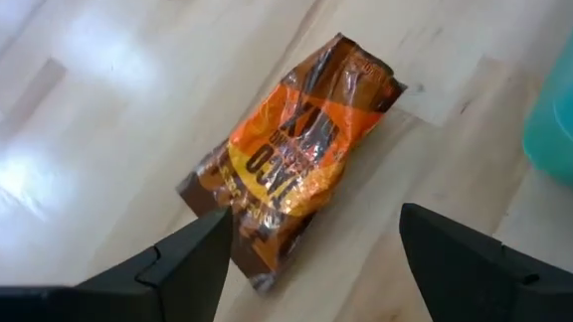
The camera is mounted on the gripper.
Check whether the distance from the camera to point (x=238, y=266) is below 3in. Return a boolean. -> False
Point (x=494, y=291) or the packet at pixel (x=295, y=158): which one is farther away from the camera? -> The packet at pixel (x=295, y=158).
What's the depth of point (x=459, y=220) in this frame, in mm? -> 154mm.
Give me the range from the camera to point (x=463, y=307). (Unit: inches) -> 2.9in.
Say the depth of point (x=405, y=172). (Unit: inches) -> 6.5in.
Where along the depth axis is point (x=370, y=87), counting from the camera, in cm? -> 14.8cm.
